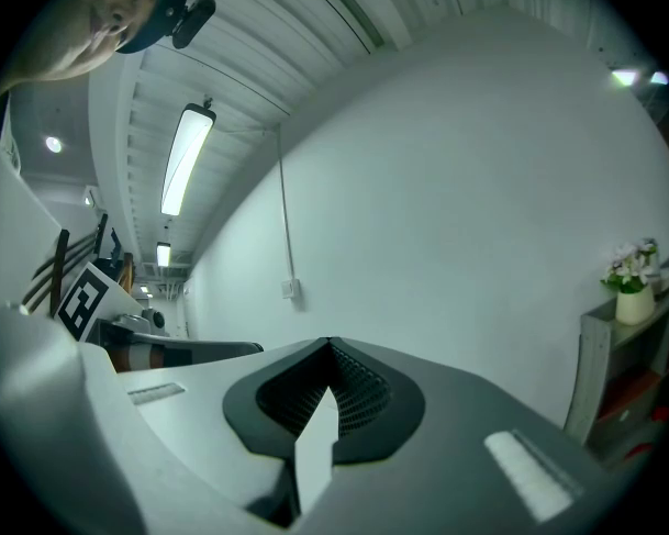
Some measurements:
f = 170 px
The range from the camera to the surface at (x=331, y=246) is 0.661 meters.
Going straight from the surface at (x=393, y=280) to the surface at (x=238, y=211) covers 1.363 meters.
The surface at (x=238, y=211) appears at a camera distance of 1.266 meters.
Measured point to point, the surface at (x=289, y=312) and the surface at (x=202, y=311) are 2.126 meters apart.
The depth at the surface at (x=202, y=311) is 2.020 meters.
The surface at (x=289, y=312) lies at roughly 0.802 meters from the camera.
The z-distance from the camera to the surface at (x=428, y=219) is 0.444 meters.
From the lens, the surface at (x=393, y=280) is about 0.508 meters away.
